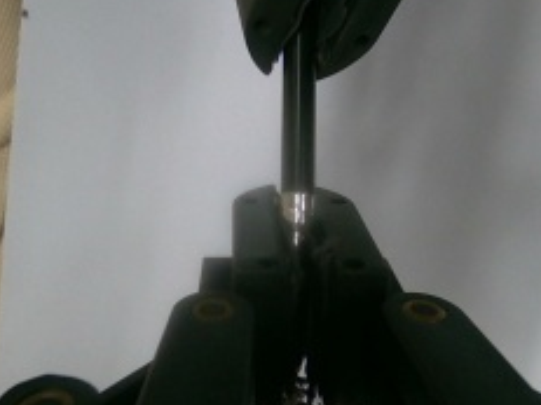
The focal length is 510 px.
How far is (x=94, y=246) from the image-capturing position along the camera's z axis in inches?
7.61

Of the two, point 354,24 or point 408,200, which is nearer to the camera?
point 354,24

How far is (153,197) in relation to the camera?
0.631ft

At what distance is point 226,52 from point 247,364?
146mm

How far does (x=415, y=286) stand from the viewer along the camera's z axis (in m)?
0.207

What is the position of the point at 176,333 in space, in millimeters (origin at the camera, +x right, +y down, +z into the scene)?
(-12, 17, 66)

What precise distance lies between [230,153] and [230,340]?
13.3cm

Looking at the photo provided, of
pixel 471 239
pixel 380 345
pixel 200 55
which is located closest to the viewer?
pixel 380 345

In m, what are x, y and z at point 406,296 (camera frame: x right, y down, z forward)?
(0.020, 0.014, 0.075)

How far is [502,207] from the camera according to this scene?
205 mm

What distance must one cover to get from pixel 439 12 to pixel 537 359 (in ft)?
0.477

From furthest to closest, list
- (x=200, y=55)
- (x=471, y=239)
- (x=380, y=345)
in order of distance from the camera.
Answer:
(x=471, y=239)
(x=200, y=55)
(x=380, y=345)

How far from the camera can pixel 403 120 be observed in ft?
0.643

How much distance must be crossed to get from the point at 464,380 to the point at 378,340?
1.6 cm

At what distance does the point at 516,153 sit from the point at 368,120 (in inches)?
2.33

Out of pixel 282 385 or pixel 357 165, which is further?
pixel 357 165

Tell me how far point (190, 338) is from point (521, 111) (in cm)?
17.8

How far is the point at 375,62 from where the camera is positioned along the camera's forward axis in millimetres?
192

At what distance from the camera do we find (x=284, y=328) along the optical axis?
0.077m

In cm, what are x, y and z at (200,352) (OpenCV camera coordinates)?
(-0.9, 1.9, 6.2)

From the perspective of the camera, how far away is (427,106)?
7.72 inches

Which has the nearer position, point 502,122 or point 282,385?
point 282,385

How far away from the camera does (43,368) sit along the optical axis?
0.653 feet
